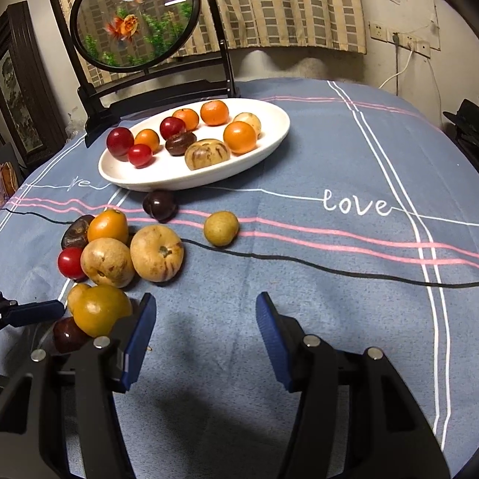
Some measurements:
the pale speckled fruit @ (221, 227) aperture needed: 2.8 centimeters
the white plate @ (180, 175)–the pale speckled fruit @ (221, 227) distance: 6.0 centimeters
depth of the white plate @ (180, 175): 18.7 centimeters
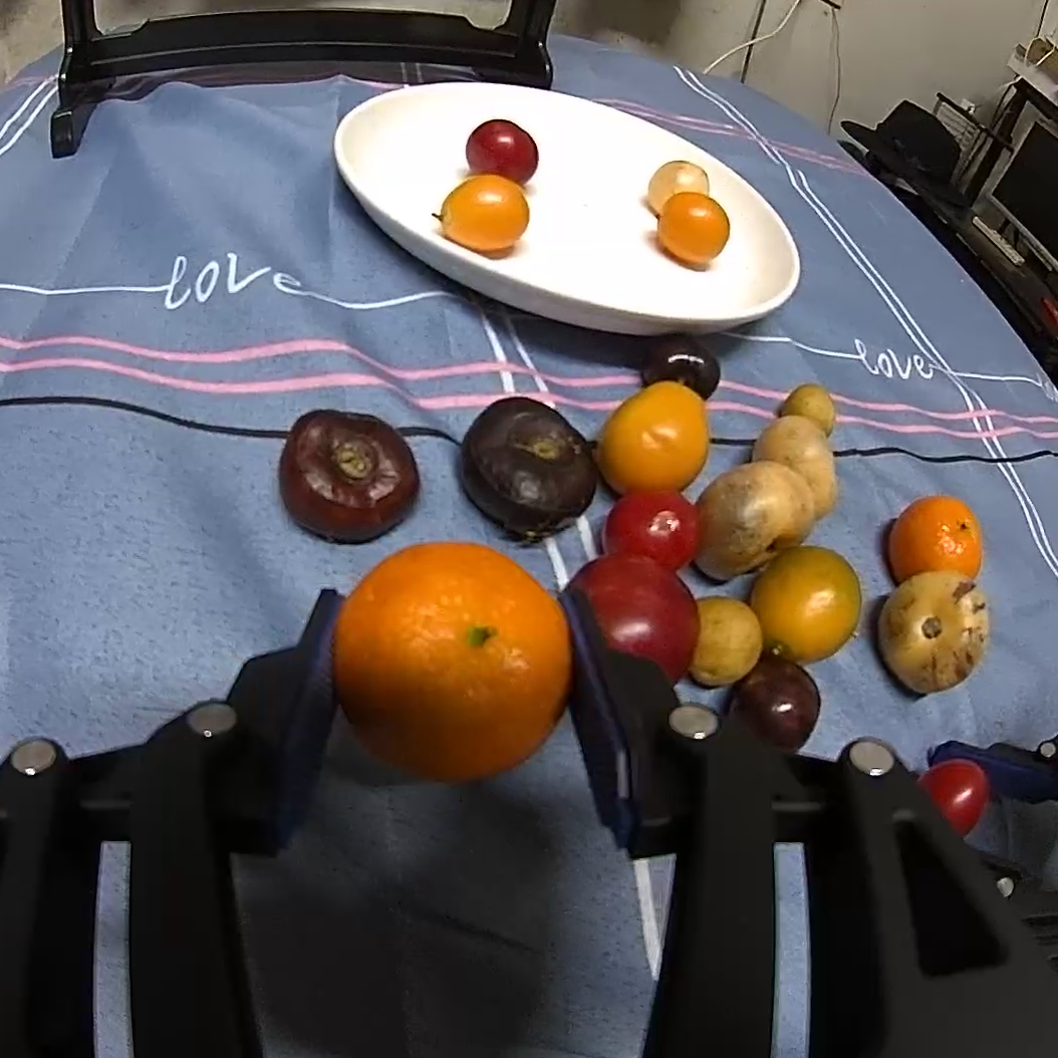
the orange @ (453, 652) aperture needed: 4.0 centimeters
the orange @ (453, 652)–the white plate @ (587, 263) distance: 24.2 centimeters
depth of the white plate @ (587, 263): 29.0 centimeters
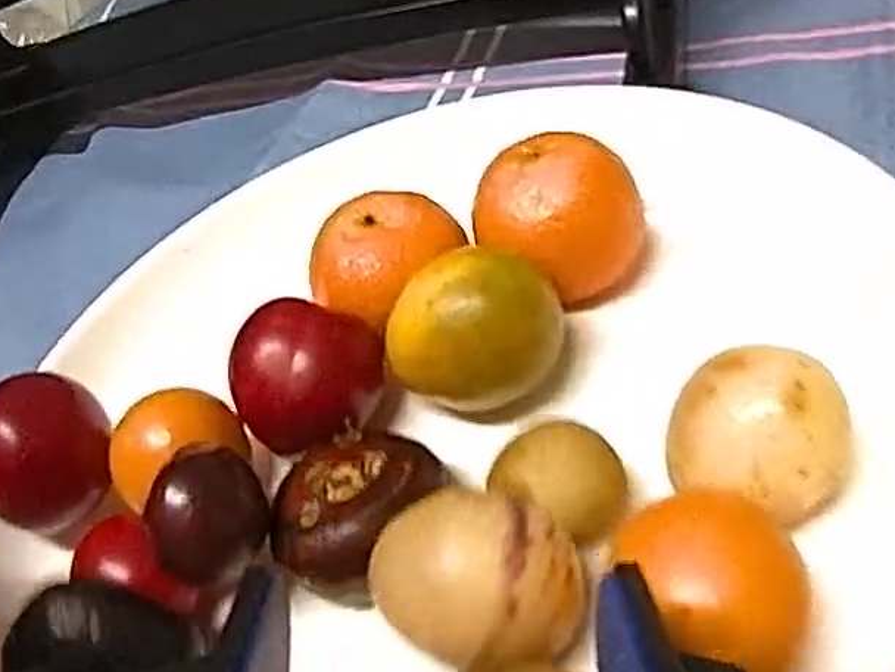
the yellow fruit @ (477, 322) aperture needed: 3.9 centimeters
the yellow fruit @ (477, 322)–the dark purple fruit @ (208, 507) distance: 7.2 centimeters
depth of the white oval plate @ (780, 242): 21.3 centimeters
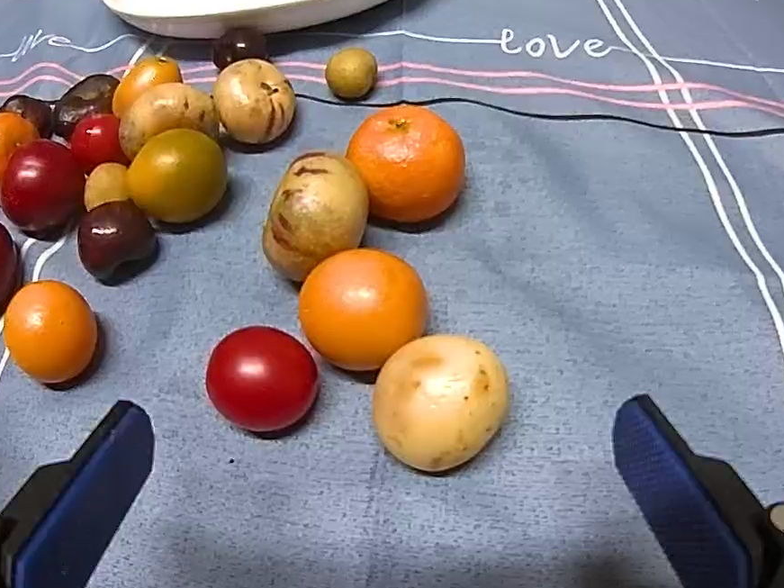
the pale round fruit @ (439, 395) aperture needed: 3.6 centimeters
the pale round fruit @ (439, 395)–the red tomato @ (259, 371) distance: 5.2 centimeters
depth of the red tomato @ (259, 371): 15.1 centimeters
